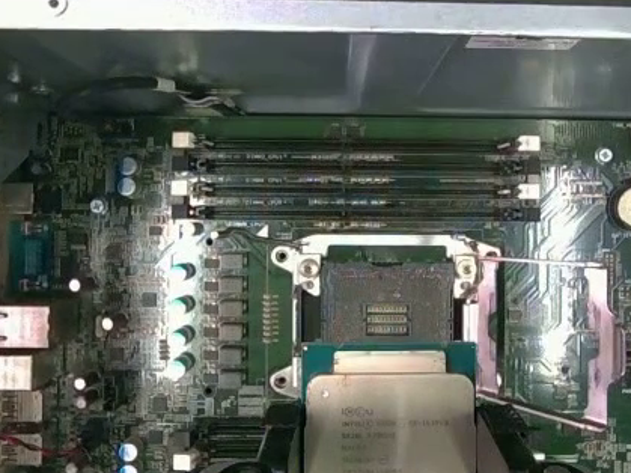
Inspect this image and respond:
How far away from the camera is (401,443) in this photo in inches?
5.80

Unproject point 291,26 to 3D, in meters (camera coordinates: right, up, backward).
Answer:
(-0.005, 0.043, -0.119)

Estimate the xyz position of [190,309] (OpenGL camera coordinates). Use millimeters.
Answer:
(-55, -32, -272)

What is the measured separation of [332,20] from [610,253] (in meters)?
0.20

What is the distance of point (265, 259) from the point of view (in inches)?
10.70

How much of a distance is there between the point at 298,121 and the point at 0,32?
0.16 m

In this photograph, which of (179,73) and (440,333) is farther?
(440,333)

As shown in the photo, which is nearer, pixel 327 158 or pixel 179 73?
pixel 179 73

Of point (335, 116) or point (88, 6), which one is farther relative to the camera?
point (335, 116)

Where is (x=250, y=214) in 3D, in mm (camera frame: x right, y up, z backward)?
(-29, 10, -271)

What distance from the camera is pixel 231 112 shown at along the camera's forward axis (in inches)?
10.54

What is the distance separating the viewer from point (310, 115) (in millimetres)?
269

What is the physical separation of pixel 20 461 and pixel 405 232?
19.0 centimetres

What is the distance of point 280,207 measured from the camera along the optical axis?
0.884 feet

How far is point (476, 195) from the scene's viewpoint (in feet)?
0.87

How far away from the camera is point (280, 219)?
0.886 feet

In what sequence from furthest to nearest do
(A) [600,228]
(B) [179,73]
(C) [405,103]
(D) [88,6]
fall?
1. (A) [600,228]
2. (C) [405,103]
3. (B) [179,73]
4. (D) [88,6]

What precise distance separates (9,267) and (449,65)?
0.658ft

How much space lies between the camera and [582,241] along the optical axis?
266 millimetres

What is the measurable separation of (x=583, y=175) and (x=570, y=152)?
0.01 meters

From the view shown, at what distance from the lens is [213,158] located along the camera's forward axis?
0.876 ft

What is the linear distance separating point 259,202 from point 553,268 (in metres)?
0.14

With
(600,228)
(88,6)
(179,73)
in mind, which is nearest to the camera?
(88,6)
